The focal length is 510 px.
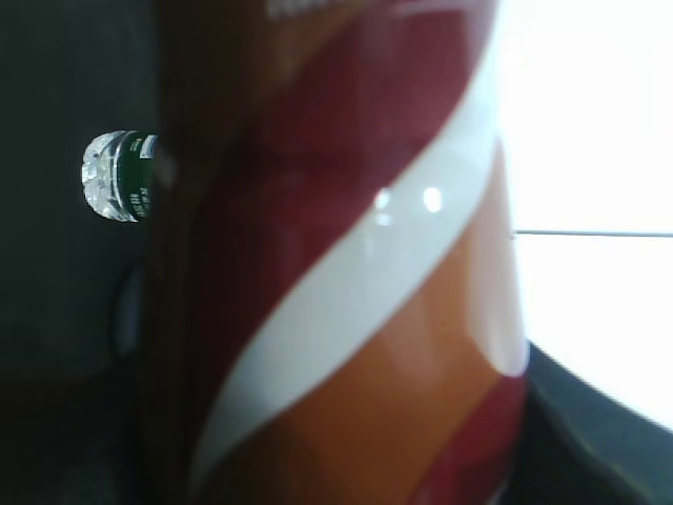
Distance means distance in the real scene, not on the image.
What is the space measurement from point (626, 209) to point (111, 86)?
0.450 meters

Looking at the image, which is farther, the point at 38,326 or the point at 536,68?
the point at 536,68

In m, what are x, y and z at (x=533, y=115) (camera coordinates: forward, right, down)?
(0.473, 0.177, -0.108)

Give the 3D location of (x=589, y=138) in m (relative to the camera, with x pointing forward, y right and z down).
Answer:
(0.484, 0.233, -0.089)

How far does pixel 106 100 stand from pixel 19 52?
59mm

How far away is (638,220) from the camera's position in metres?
0.492

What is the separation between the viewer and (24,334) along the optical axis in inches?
7.81

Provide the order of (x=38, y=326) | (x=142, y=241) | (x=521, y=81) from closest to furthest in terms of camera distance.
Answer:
(x=38, y=326), (x=142, y=241), (x=521, y=81)

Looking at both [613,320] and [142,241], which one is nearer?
[142,241]

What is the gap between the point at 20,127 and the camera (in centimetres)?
20.3

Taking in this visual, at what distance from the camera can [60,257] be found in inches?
8.67

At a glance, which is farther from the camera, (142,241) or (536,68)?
(536,68)

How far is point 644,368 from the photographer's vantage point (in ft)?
1.624

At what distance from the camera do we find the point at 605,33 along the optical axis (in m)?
0.482

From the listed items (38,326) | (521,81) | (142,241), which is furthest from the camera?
(521,81)

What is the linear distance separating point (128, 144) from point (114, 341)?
0.316 ft

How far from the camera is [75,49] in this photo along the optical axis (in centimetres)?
23.9

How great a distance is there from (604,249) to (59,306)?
45.7 cm

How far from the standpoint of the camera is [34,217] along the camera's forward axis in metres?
0.207

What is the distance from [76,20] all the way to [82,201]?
0.084 meters

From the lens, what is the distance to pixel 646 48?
1.582 feet

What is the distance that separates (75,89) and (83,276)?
0.085 metres

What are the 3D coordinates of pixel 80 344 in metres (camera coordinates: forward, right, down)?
(0.230, -0.114, 0.049)
